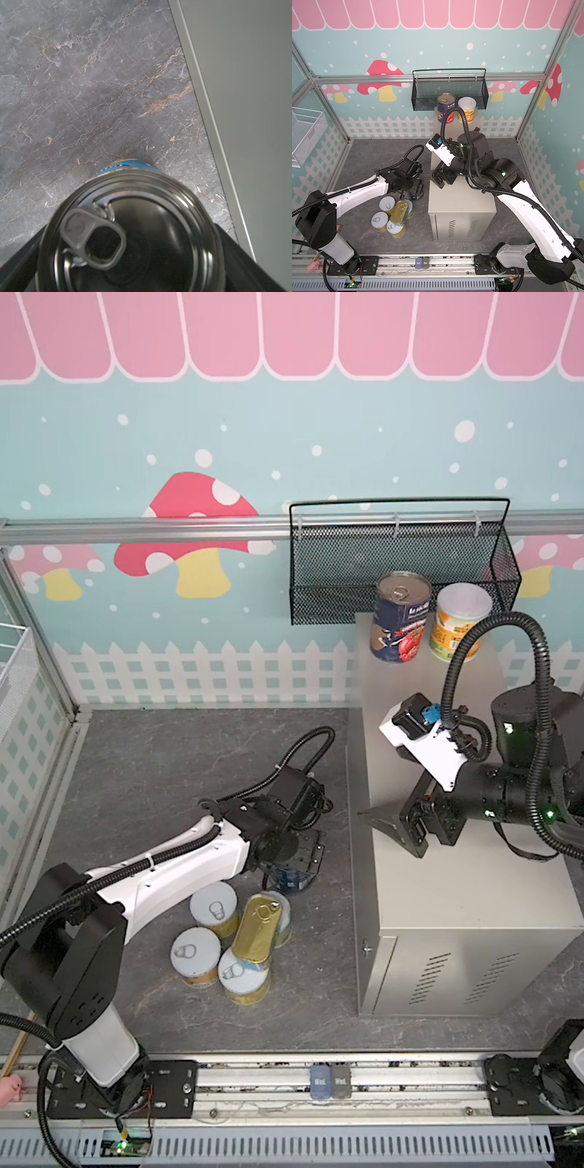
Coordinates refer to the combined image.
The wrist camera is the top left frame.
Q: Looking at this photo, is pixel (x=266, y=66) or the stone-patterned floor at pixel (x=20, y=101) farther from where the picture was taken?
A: pixel (x=266, y=66)
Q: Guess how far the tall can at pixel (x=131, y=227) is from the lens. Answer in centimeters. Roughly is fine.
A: 8
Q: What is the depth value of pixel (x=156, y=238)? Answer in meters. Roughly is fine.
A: 0.08
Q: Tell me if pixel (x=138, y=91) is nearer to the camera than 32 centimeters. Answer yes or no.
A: yes
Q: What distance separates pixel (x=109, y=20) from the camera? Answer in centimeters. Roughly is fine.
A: 19
